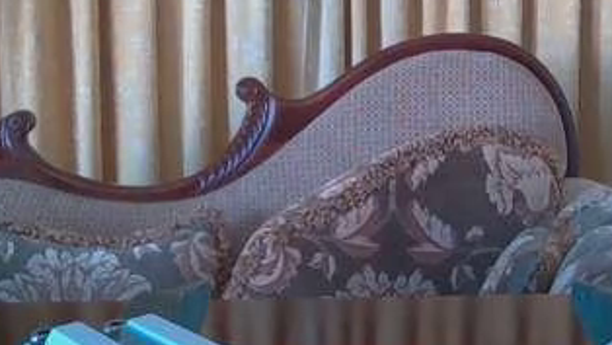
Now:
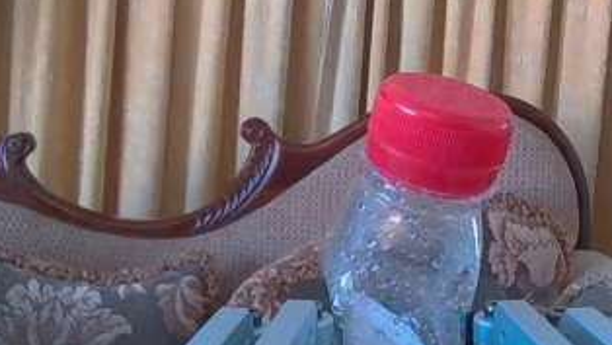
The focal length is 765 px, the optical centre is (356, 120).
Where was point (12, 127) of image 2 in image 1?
[6, 109]
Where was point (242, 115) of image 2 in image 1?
[232, 78]
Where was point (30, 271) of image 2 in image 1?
[46, 241]
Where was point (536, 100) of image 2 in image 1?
[517, 40]
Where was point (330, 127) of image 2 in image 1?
[319, 82]
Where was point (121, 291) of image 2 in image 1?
[137, 252]
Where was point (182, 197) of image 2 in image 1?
[179, 163]
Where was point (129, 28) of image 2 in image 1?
[112, 3]
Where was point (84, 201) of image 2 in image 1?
[86, 174]
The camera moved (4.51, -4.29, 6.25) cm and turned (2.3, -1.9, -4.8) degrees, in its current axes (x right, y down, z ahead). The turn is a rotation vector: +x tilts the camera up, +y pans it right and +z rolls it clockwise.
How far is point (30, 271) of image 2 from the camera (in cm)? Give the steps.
Match in image 1: (46, 241)
Lens distortion: small
Corrected for the turn = (46, 241) rotated by (-2.3, 1.9, 4.8) degrees = (63, 246)
Disparity in x = 63 - 30 = 33 px
Pixels from centre = 63 - 356 = -293 px
Depth = (focal length · move right - pixels from centre · move ahead) / disparity = (765 · 4.51 - (-293) · 6.25) / 33 = (3450.15 - (-1831.25)) / 33 = 5281.4 / 33 = 160.0 cm
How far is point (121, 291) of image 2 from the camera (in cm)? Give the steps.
Match in image 1: (137, 252)
Lens distortion: small
Corrected for the turn = (137, 252) rotated by (-2.3, 1.9, 4.8) degrees = (151, 265)
Disparity in x = 151 - 121 = 30 px
Pixels from centre = 151 - 356 = -205 px
Depth = (focal length · move right - pixels from centre · move ahead) / disparity = (765 · 4.51 - (-205) · 6.25) / 30 = (3450.15 - (-1281.25)) / 30 = 4731.4 / 30 = 157.7 cm
